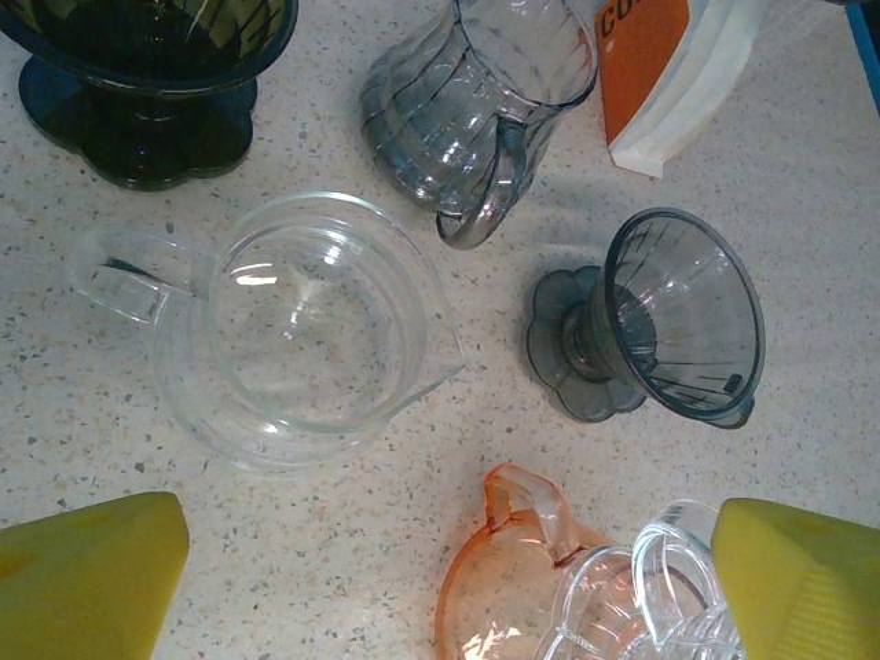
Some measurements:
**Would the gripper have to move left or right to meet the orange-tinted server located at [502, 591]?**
right

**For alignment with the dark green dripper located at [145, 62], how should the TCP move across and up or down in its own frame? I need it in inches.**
left by 5.5 in, up by 2.8 in

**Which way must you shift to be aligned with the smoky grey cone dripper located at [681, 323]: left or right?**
right

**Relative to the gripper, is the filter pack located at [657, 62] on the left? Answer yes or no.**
no

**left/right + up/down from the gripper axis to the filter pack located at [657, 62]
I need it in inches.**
right by 5.3 in, up by 2.8 in

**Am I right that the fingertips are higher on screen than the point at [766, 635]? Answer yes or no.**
yes

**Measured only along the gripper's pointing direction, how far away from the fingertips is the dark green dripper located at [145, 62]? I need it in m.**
roughly 0.200 m

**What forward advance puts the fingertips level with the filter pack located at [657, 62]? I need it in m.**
roughly 0.320 m

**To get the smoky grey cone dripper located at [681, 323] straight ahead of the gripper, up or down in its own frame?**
down

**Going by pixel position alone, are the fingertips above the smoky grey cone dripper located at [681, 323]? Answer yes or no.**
no

